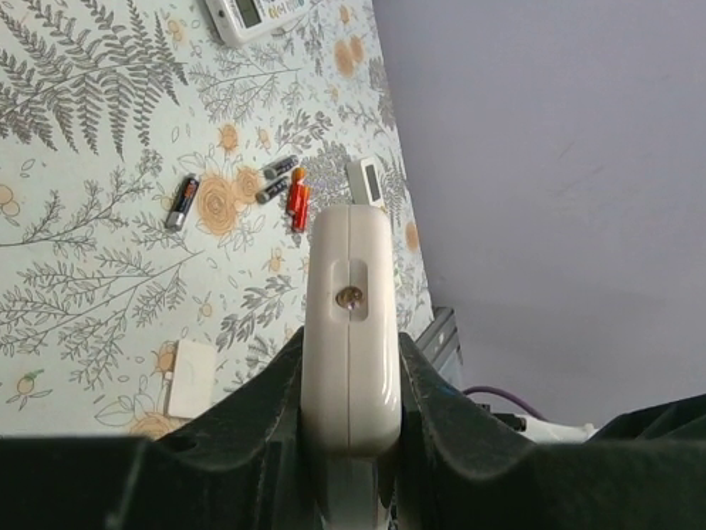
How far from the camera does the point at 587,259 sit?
714mm

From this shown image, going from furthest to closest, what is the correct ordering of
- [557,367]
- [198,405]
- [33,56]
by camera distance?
[557,367] > [198,405] > [33,56]

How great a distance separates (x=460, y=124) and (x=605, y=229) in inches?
8.97

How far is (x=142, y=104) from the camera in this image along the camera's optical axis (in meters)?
0.353

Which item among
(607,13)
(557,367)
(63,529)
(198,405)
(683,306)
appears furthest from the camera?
(557,367)

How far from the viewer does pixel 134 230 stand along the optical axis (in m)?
0.338

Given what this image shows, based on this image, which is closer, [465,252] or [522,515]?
[522,515]

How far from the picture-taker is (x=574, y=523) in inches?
1.20

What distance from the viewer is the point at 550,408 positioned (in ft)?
2.610

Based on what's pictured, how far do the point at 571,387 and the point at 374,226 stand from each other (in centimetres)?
75.1

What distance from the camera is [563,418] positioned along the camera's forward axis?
79.0 cm

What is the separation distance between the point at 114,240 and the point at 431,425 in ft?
0.944

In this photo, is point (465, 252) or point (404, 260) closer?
point (404, 260)

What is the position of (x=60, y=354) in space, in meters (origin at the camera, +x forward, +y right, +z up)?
(0.288, -0.152, -0.046)

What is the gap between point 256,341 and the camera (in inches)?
16.88

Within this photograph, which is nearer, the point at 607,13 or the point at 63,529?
the point at 63,529

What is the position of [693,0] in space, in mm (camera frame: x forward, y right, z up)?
(590, 366, 283)

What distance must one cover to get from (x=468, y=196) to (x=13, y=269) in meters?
0.588

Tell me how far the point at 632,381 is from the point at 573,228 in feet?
0.737

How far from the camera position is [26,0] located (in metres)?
0.291

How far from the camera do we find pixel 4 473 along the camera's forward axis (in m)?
0.033

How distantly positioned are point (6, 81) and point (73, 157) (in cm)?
4.7

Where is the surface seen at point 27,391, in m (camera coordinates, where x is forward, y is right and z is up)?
(0.271, -0.159, -0.062)
